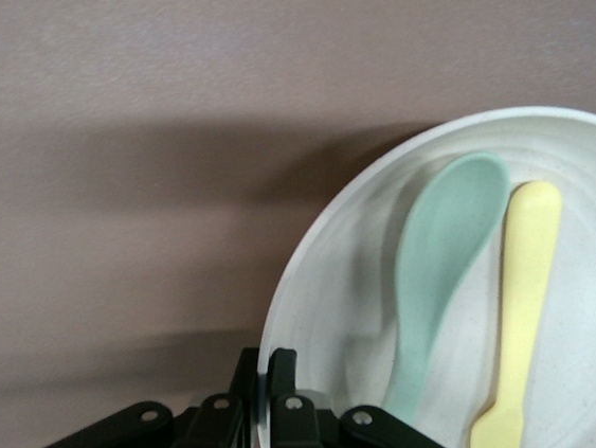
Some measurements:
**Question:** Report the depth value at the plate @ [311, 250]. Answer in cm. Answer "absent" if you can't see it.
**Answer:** 14.1 centimeters

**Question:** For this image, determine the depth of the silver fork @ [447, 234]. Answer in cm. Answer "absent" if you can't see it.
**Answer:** absent

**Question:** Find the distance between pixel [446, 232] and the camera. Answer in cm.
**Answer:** 15.3 centimeters

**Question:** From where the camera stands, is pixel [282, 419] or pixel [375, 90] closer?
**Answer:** pixel [282, 419]

